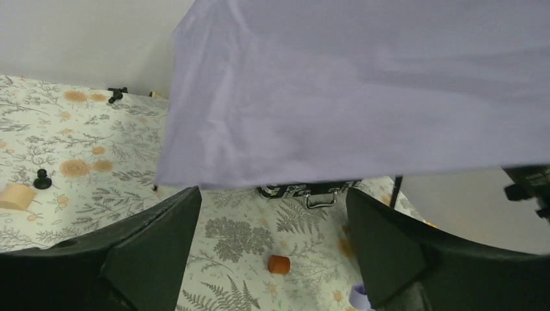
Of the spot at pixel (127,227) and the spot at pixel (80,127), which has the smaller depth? the spot at pixel (127,227)
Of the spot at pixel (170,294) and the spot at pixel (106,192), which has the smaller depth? the spot at pixel (170,294)
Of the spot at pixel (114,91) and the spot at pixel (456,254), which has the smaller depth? the spot at pixel (456,254)
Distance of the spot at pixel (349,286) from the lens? 53.1 centimeters
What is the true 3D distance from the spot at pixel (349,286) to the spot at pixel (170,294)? 49.6 centimeters
